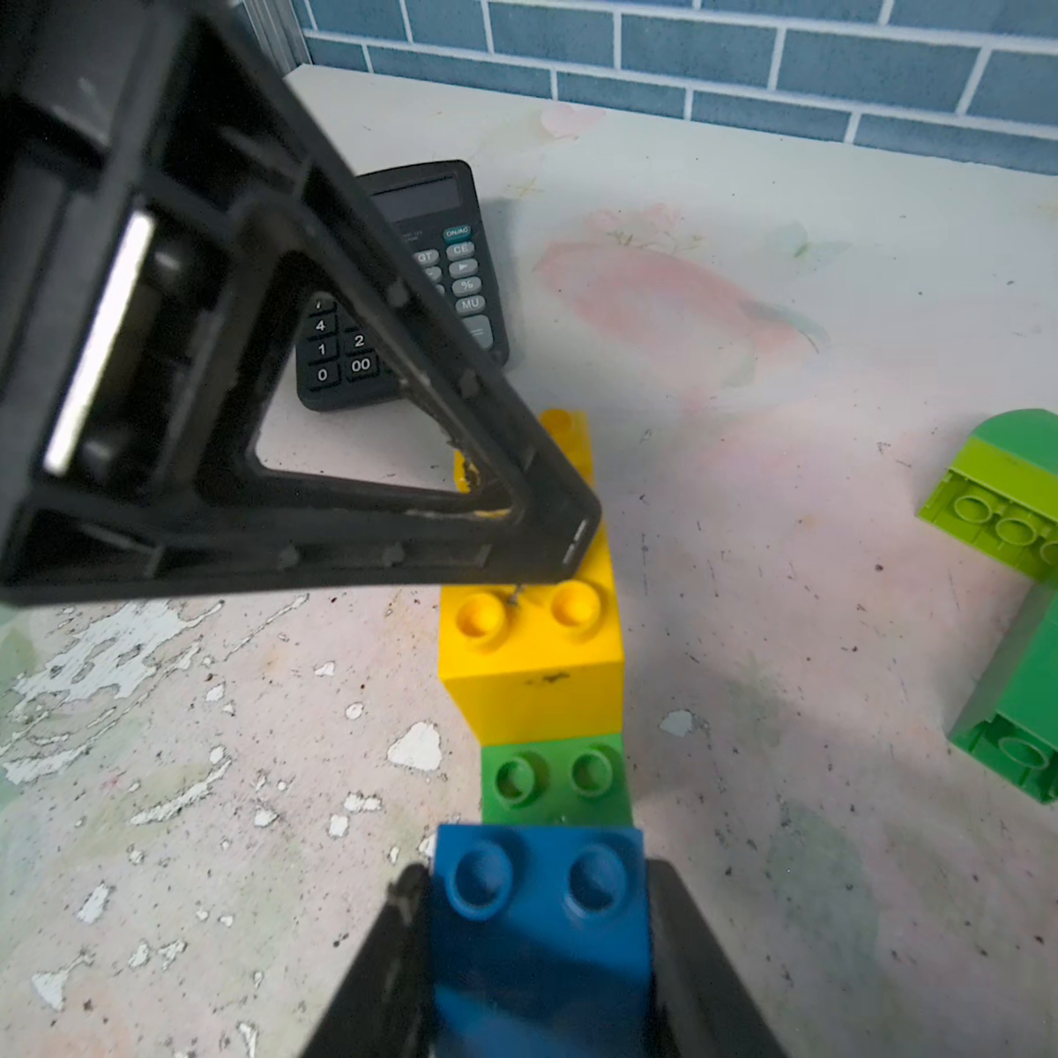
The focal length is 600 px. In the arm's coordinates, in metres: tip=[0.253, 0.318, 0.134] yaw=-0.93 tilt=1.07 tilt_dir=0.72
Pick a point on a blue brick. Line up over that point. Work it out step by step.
Blue brick: pixel (540, 906)
Spot straight below the gripper: (527, 888)
Offset right in the image ≈ 0.004 m
Offset up in the image ≈ -0.004 m
Image right, in the arm's axes = (cos(yaw), sin(yaw)) = (cos(-0.93), sin(-0.93)) = (0.598, -0.802)
Image up, in the arm's axes = (-sin(yaw), cos(yaw)) = (0.802, 0.598)
Move = offset right * image right + offset up * image up = 0.004 * (0.598, -0.802) + (-0.004) * (0.802, 0.598) = (-0.001, -0.006) m
New position = tip + move = (0.253, 0.318) + (-0.001, -0.006) = (0.252, 0.312) m
Distance to move = sqrt((-0.001)^2 + (-0.006)^2) = 0.006 m
Lined up before the move (within 0.02 m)? 0.006 < 0.02, so yes
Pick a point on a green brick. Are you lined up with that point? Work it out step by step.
Green brick: pixel (555, 778)
Spot straight below the gripper: (527, 888)
Offset right in the image ≈ 0.004 m
Offset up in the image ≈ 0.019 m
Image right, in the arm's axes = (cos(yaw), sin(yaw)) = (cos(-0.93), sin(-0.93)) = (0.598, -0.802)
Image up, in the arm's axes = (-sin(yaw), cos(yaw)) = (0.802, 0.598)
Move = offset right * image right + offset up * image up = 0.004 * (0.598, -0.802) + 0.019 * (0.802, 0.598) = (0.018, 0.008) m
New position = tip + move = (0.253, 0.318) + (0.018, 0.008) = (0.271, 0.326) m
Distance to move = sqrt(0.018^2 + 0.008^2) = 0.01970 m
Lined up (within 0.02 m)? 0.01970 < 0.02, so yes
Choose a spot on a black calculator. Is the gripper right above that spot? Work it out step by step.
Black calculator: pixel (466, 269)
Spot straight below the gripper: (527, 888)
Offset right in the image ≈ -0.050 m
Offset up in the image ≈ 0.317 m
Image right, in the arm's axes = (cos(yaw), sin(yaw)) = (cos(-0.93), sin(-0.93)) = (0.598, -0.802)
Image up, in the arm's axes = (-sin(yaw), cos(yaw)) = (0.802, 0.598)
Move = offset right * image right + offset up * image up = -0.050 * (0.598, -0.802) + 0.317 * (0.802, 0.598) = (0.224, 0.230) m
New position = tip + move = (0.253, 0.318) + (0.224, 0.230) = (0.477, 0.548) m
Distance to move = sqrt(0.224^2 + 0.230^2) = 0.321 m
Lined up (within 0.02 m)? 0.321 >= 0.02, so no
